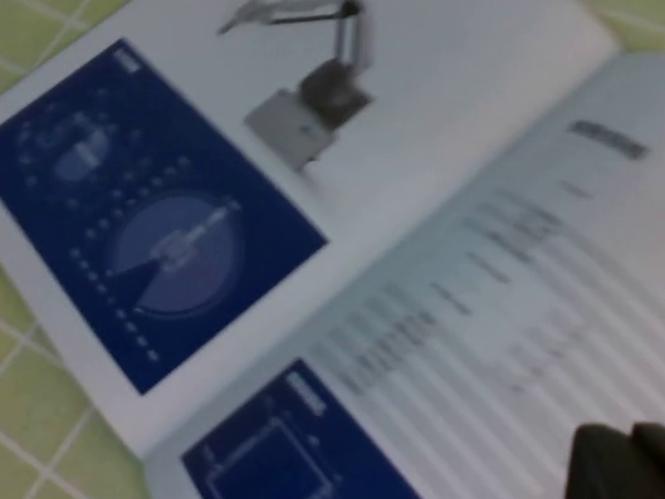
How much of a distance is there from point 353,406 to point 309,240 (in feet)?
0.26

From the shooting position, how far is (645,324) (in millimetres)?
294

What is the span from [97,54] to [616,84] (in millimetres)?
251

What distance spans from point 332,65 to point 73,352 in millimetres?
178

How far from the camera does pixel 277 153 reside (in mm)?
354

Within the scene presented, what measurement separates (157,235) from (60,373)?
2.89 inches

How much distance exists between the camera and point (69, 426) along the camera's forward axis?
32.2cm

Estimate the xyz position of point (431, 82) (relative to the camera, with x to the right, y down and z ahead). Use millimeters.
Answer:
(46, -78, 361)

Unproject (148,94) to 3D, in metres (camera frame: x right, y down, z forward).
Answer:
(-0.089, -0.075, 0.375)

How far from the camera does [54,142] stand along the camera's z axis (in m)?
0.37

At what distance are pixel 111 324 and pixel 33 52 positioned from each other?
0.534 feet

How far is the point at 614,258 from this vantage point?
305 mm

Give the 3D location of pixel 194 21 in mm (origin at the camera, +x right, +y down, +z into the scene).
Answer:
(-70, -116, 394)

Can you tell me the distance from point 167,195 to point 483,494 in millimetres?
189

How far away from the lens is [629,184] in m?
0.32

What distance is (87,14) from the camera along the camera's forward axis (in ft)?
1.33

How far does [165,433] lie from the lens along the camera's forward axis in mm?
311

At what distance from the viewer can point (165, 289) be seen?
0.33 metres
